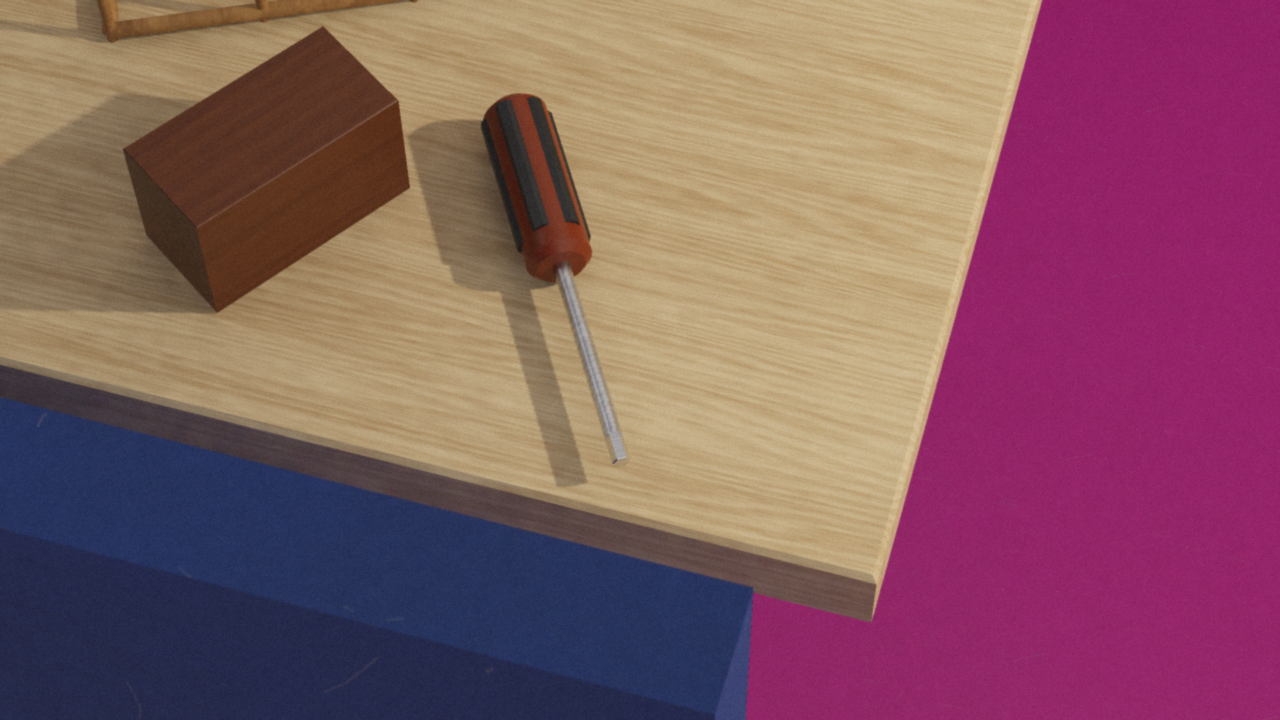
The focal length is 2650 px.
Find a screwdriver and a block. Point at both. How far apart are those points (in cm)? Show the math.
Screwdriver: at (549, 227), depth ≈ 88.8 cm
Block: at (269, 168), depth ≈ 87.1 cm
Gap across the image ≈ 9.3 cm
Depth gap = 88.8 − 87.1 = 1.7 cm
Distance = √(gap across the image² + depth gap²) = √(9.3² + 1.7²) = 9.5 cm
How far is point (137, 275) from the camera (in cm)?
90.8
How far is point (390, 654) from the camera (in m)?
0.367
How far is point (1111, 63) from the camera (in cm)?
194.9
